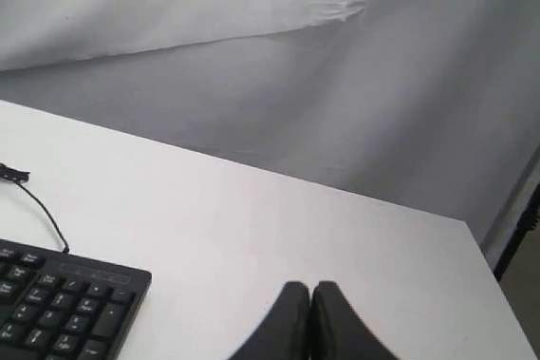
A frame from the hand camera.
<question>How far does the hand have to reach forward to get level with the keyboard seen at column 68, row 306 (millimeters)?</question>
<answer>About 213 millimeters.</answer>
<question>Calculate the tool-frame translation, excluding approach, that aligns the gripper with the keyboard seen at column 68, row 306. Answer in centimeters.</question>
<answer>The gripper should go 17.8 centimeters left and 12.2 centimeters down.</answer>
